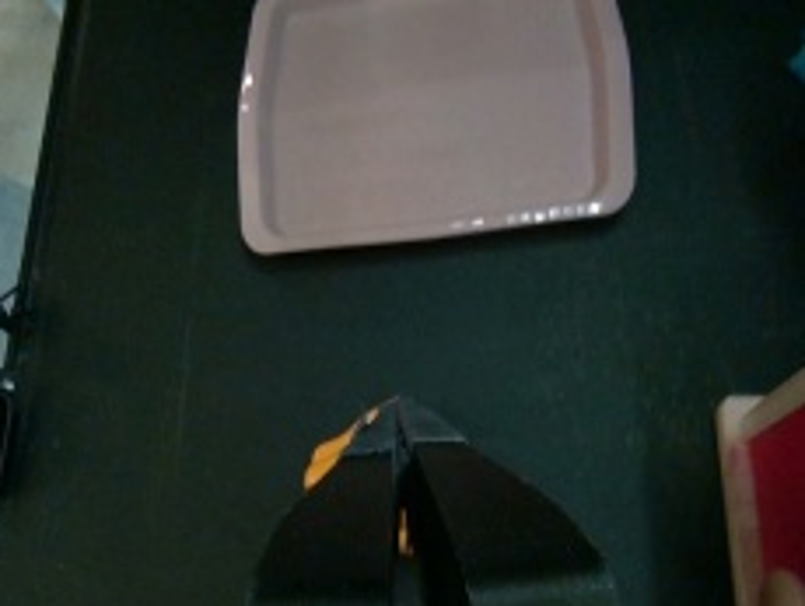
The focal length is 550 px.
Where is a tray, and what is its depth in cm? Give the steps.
Position in the image: (432, 103)
Edges: (240, 121), (628, 65)
Apparent size = √((628 − 240)² + (121 − 65)²) = 392 px
Actual size ≈ 24.0 cm
Distance = focal length × actual size ÷ apparent size = 550 × 24.0 ÷ 392 = 33.7 cm
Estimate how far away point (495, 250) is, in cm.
30.6
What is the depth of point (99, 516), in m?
0.296
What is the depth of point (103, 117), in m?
0.377
